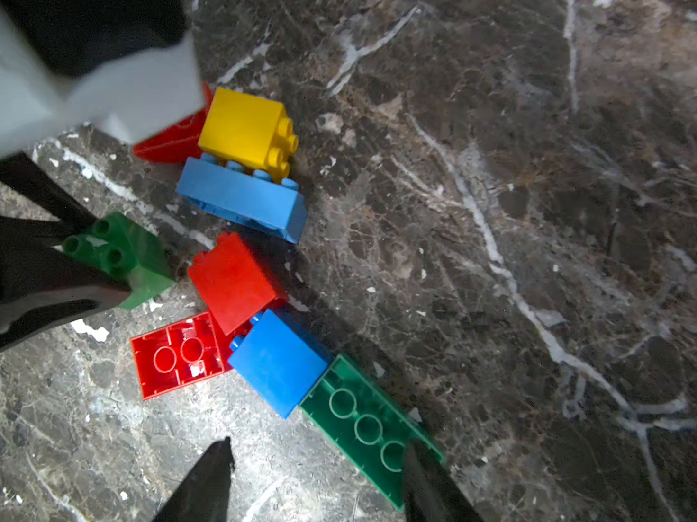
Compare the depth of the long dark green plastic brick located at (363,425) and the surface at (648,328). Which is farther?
Of the long dark green plastic brick located at (363,425) and the surface at (648,328), the more remote from the camera is the surface at (648,328).
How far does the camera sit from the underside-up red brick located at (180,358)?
The camera sees the underside-up red brick located at (180,358) at a depth of 6.3in.
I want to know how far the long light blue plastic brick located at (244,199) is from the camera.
The long light blue plastic brick located at (244,199) is at a depth of 6.2in.
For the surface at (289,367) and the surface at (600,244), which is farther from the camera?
Given the surface at (289,367) and the surface at (600,244), the farther one from the lens is the surface at (600,244).
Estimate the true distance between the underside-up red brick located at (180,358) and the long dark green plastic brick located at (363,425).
From the underside-up red brick located at (180,358) to the long dark green plastic brick located at (363,425) it is 3.9in.
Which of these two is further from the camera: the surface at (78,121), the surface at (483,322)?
Looking at the surface at (78,121) and the surface at (483,322), the one further back is the surface at (483,322).
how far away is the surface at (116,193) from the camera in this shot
In this image, the depth of the surface at (116,193) is roughly 7.6in.
